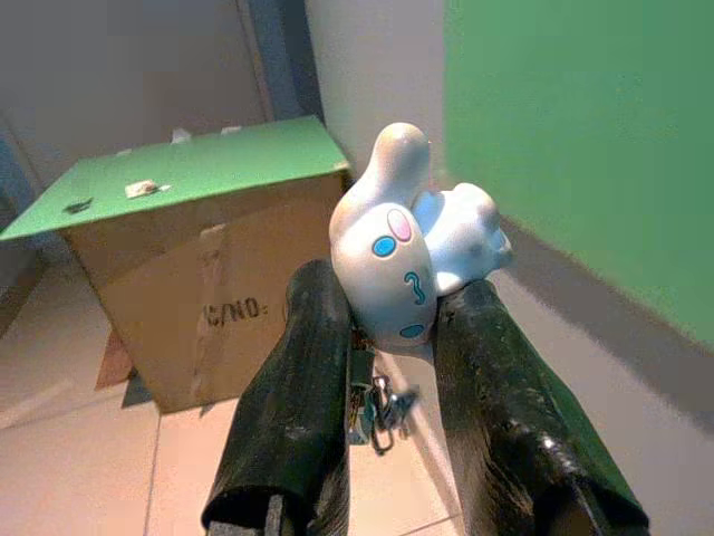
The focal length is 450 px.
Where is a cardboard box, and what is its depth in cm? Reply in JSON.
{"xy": [221, 226], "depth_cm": 80.1}
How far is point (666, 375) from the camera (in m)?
0.24
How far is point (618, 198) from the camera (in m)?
0.22
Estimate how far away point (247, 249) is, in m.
0.83
